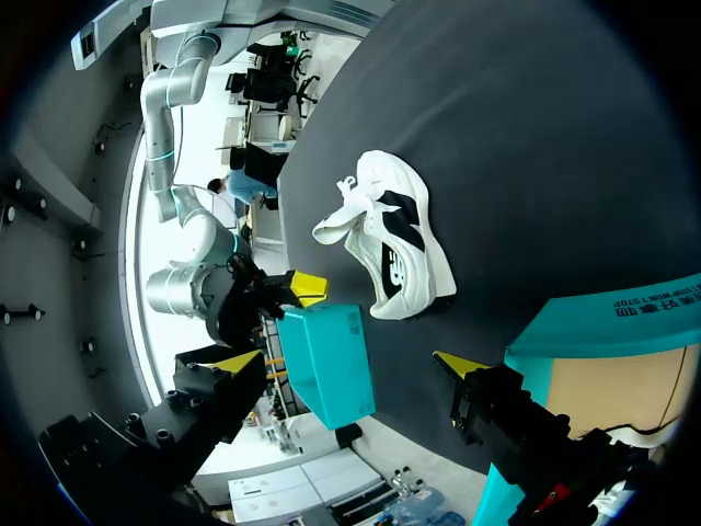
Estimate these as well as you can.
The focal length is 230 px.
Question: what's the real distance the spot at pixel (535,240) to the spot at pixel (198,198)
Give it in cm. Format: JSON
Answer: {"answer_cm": 358.5}

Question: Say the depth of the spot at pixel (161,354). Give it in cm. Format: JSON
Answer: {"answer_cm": 225.3}

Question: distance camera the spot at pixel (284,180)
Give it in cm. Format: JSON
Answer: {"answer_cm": 101.4}

